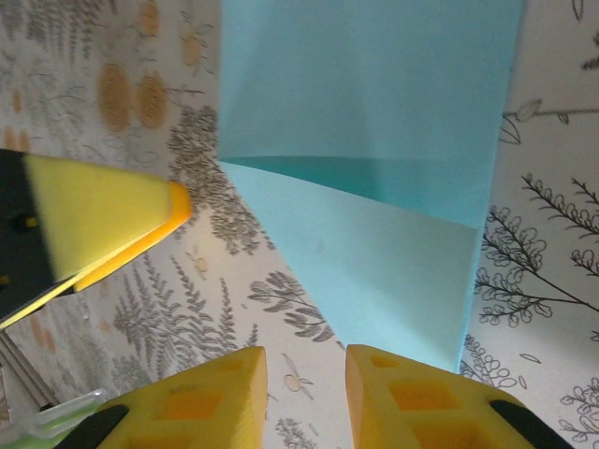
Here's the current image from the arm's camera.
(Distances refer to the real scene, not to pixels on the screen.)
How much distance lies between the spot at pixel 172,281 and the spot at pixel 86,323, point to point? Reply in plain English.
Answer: The distance is about 155 mm.
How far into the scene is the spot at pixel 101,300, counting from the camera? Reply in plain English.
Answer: The depth is 279 mm.
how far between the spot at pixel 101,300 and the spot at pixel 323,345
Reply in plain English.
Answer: Straight line: 210 mm.
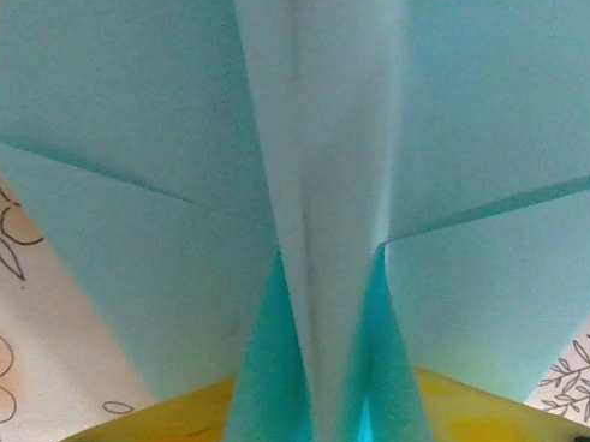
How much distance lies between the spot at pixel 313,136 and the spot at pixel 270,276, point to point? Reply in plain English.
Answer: The distance is about 27 mm.
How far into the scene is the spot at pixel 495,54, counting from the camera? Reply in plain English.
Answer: The depth is 80 mm.
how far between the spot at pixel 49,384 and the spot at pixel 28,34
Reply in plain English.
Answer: Straight line: 67 mm.
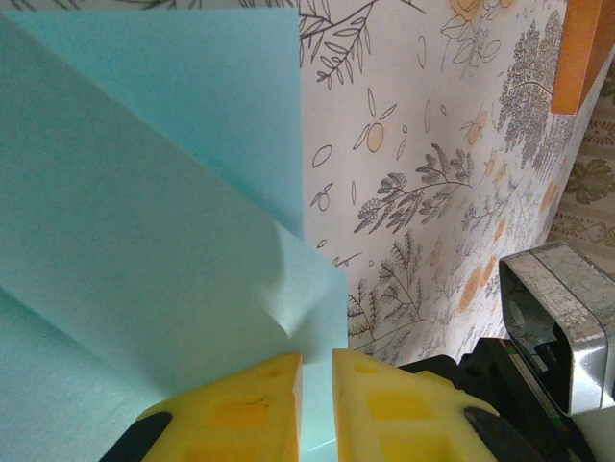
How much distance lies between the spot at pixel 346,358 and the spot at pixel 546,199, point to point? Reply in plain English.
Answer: The distance is about 441 mm.
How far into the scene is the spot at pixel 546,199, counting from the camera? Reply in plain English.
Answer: The depth is 430 mm.
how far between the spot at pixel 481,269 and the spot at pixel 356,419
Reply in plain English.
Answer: Straight line: 264 mm.
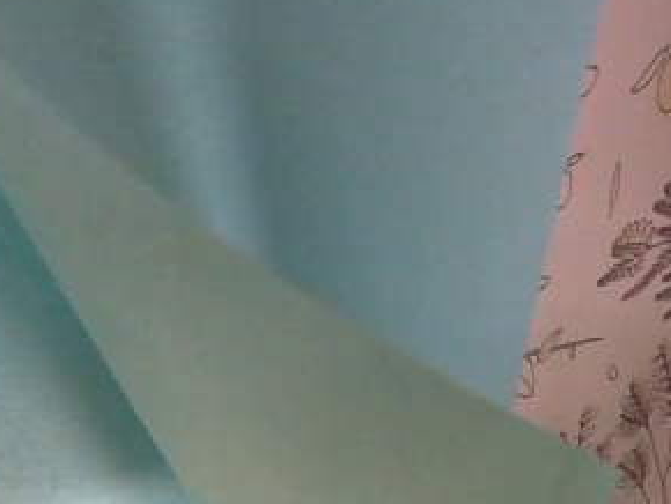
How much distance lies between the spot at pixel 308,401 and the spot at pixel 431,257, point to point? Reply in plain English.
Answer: The distance is about 27 mm.
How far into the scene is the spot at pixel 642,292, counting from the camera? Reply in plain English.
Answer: The depth is 154 mm.
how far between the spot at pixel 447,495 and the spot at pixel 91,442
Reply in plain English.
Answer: Straight line: 44 mm.
